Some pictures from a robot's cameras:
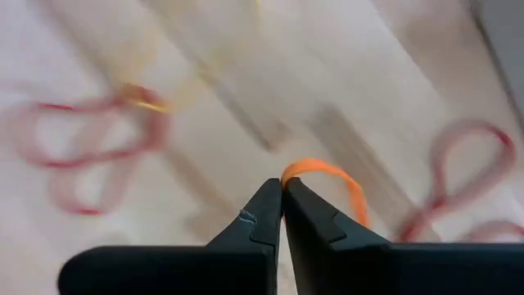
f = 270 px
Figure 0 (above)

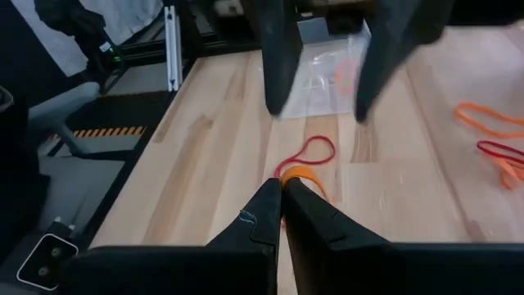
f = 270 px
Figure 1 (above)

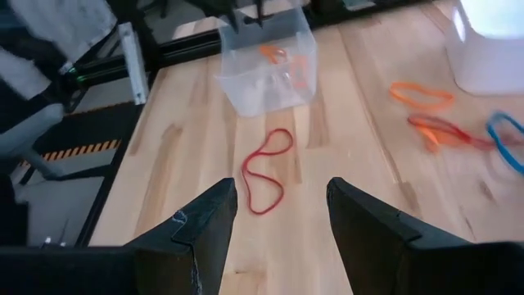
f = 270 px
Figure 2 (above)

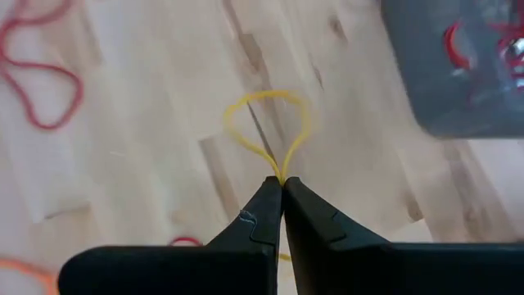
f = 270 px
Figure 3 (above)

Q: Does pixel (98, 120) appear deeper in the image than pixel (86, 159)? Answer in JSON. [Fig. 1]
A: {"answer": true}
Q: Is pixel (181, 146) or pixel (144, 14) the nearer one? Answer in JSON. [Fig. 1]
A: {"answer": "pixel (181, 146)"}
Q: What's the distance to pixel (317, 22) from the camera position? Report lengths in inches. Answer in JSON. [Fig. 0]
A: {"answer_in": 5}
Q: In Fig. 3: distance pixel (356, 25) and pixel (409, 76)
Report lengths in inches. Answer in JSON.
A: {"answer_in": 2}
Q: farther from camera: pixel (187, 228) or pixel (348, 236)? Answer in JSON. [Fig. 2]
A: {"answer": "pixel (348, 236)"}
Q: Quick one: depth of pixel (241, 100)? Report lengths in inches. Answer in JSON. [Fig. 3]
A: {"answer_in": 8}
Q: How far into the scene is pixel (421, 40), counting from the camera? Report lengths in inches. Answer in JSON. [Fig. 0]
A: {"answer_in": 5}
